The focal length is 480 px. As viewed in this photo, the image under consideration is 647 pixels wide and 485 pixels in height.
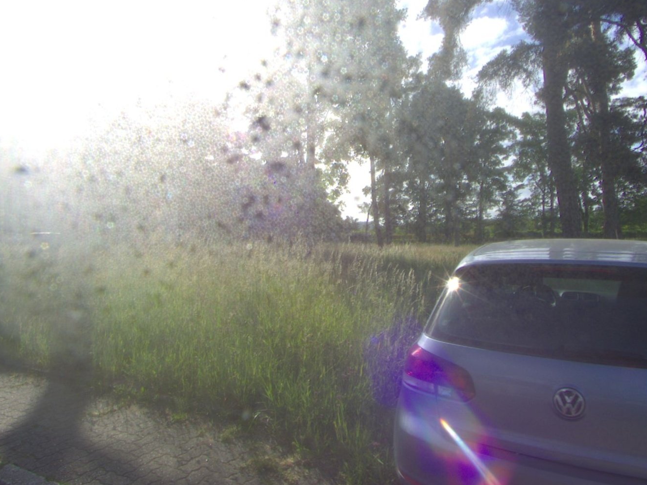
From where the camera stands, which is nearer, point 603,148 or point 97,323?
point 97,323

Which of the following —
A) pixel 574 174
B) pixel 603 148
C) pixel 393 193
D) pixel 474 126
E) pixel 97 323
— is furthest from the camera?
pixel 393 193

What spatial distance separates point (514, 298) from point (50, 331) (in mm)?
5531

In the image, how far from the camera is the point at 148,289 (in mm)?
5628

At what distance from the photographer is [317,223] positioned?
70.7 feet

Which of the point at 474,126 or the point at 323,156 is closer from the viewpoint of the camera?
the point at 474,126

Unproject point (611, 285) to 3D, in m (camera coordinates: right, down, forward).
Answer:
(1.23, 0.18, 2.07)

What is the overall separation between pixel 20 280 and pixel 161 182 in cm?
2570

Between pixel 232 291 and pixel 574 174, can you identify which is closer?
pixel 232 291

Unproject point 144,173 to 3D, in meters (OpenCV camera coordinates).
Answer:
(-9.36, -3.44, 24.98)

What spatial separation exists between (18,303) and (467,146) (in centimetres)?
4347

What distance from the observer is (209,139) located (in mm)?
21047

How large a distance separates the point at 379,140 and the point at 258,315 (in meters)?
16.6

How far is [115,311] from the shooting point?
559cm

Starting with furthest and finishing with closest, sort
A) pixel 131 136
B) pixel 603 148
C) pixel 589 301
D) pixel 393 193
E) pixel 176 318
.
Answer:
1. pixel 393 193
2. pixel 131 136
3. pixel 603 148
4. pixel 176 318
5. pixel 589 301

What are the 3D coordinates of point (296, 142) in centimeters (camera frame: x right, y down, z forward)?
(-115, -406, 2027)

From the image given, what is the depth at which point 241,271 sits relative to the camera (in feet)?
19.4

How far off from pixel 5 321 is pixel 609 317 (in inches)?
270

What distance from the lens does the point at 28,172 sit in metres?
50.5

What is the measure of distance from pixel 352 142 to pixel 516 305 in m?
18.0

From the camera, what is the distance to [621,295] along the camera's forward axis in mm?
2057

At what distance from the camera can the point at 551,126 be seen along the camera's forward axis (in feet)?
37.5

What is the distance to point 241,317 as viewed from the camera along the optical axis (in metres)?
5.18
